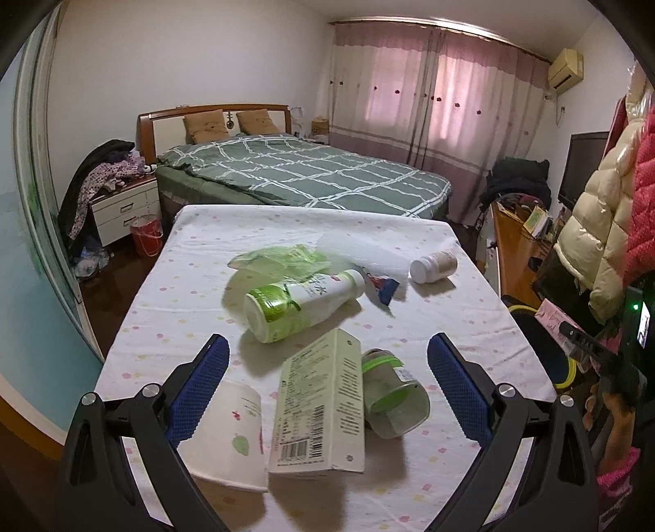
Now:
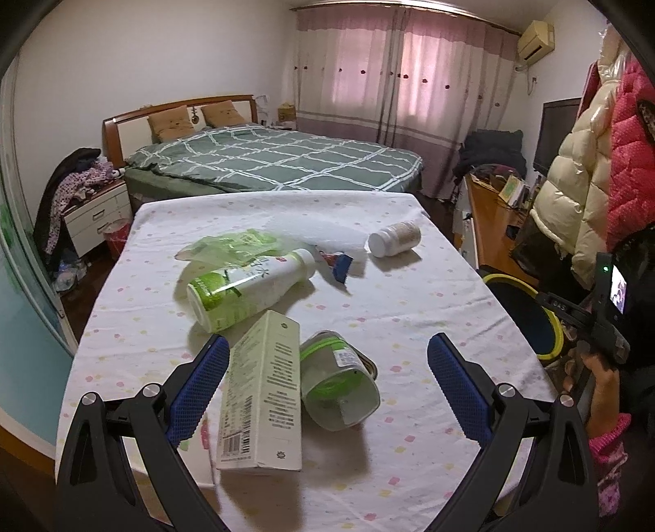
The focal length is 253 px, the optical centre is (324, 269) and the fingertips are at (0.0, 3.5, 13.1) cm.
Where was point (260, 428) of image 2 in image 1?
[334, 434]
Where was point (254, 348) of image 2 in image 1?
[321, 361]
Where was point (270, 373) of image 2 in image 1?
[340, 385]
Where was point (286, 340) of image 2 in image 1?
[351, 356]
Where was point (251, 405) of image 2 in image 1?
[323, 414]
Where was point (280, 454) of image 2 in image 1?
[349, 458]
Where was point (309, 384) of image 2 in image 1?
[372, 397]
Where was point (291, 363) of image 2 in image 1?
[356, 377]
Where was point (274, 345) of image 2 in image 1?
[343, 360]
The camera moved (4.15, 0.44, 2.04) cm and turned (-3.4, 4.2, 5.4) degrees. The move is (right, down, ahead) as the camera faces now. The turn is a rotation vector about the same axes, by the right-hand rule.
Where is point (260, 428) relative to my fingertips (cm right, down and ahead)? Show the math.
Match in image 1: (334, 434)
Lens distortion: too large to triangulate
Depth by eye ≈ 11.9 cm
Right of the camera ≈ -3.6 cm
Down from the camera ≈ 9.0 cm
Offset = (right, down, depth) - fingertips = (-3.6, 9.0, 11.9) - (0.0, 3.5, 13.1) = (-3.6, 5.5, -1.2) cm
Would closing now pinch that exact spot? no
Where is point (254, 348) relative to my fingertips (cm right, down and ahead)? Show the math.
Match in image 1: (321, 361)
Lens distortion: too large to triangulate
Depth by eye ≈ 17.2 cm
Right of the camera ≈ -5.1 cm
Down from the camera ≈ 5.7 cm
Offset = (right, down, depth) - fingertips = (-5.1, 5.7, 17.2) - (0.0, 3.5, 13.1) = (-5.1, 2.2, 4.1) cm
Would closing now pinch that exact spot? no
